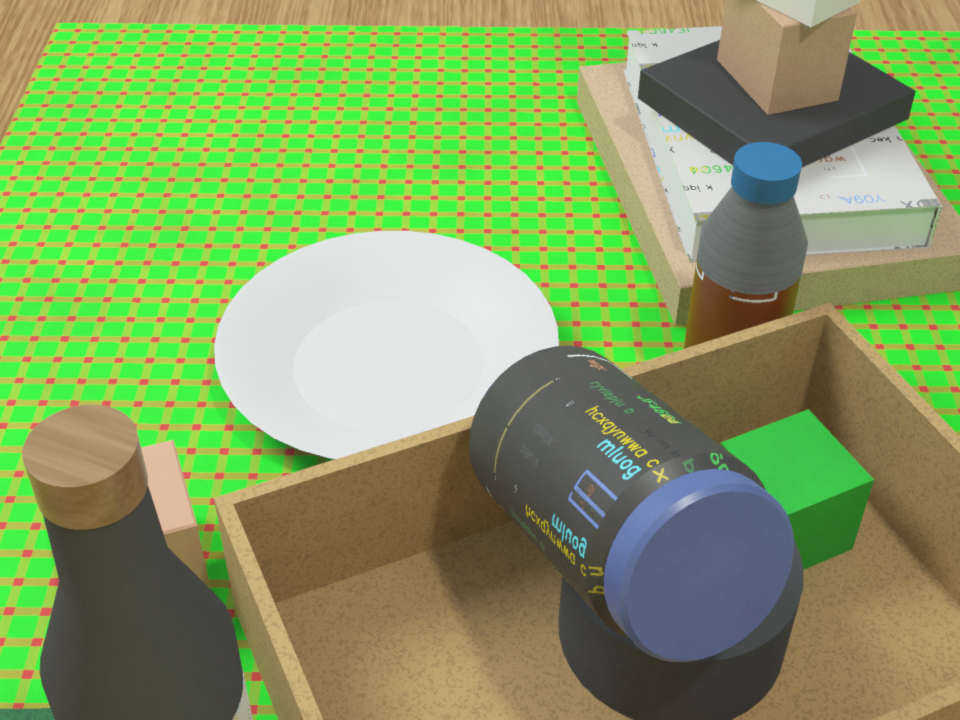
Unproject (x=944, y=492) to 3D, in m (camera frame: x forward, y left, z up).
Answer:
(0.591, -0.202, -0.058)

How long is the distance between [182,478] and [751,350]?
26.4 centimetres

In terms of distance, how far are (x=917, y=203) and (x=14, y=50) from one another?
6.609ft

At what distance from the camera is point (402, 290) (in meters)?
0.753

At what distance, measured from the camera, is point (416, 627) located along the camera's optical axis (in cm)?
59.4

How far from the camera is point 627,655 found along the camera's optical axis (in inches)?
21.08

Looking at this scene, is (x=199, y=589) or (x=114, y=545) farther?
(x=199, y=589)

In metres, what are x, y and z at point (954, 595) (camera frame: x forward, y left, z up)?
(0.606, -0.211, -0.105)

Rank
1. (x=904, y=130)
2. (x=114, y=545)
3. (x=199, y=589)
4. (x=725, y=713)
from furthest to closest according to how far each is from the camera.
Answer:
(x=904, y=130) > (x=725, y=713) > (x=199, y=589) > (x=114, y=545)

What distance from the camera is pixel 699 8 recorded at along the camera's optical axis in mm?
2512

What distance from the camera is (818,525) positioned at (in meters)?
0.598

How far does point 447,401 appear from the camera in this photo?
0.694 metres

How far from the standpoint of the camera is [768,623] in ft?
1.767

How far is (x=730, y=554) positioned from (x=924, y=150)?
493 millimetres

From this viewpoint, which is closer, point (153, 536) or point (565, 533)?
point (153, 536)

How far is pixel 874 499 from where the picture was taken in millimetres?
644

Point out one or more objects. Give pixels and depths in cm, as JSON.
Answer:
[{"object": "jar", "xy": [632, 503], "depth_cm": 46.0}, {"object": "bottle", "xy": [749, 247], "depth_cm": 62.1}]

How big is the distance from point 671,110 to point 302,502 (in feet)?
1.136
